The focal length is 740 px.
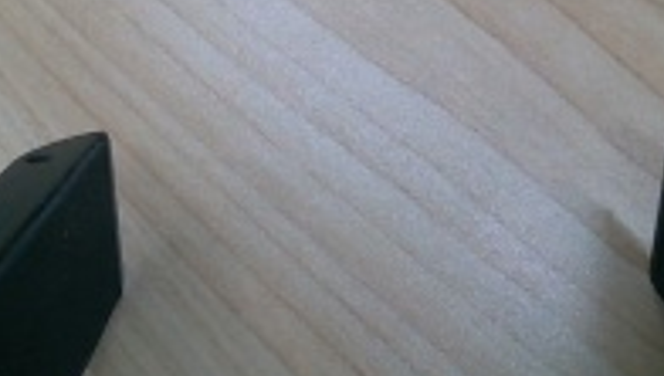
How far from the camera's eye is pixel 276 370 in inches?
3.91

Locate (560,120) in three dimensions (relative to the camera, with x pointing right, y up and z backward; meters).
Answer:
(0.036, 0.011, -0.115)

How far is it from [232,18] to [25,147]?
1.53 inches

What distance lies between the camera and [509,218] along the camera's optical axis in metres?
0.108

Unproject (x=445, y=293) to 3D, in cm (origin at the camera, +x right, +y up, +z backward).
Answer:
(1.6, -1.4, -10.4)

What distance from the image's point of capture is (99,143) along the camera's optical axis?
8.5cm

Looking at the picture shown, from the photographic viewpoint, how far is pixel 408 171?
11.1cm

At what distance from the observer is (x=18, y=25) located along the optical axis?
12.1 cm

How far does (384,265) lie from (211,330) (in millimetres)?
25

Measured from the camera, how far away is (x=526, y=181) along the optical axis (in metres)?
0.111

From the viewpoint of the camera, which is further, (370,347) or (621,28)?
(621,28)

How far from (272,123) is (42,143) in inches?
1.41

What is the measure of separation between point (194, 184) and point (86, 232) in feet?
0.101

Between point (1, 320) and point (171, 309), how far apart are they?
0.133 feet

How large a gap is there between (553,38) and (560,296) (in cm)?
4.4

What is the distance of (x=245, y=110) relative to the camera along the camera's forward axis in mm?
115

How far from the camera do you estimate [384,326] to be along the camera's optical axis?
0.334 feet

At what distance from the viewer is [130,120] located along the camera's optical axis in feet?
0.374

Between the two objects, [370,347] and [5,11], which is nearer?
[370,347]

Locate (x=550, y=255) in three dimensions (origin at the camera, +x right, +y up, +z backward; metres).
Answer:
(0.031, -0.009, -0.106)
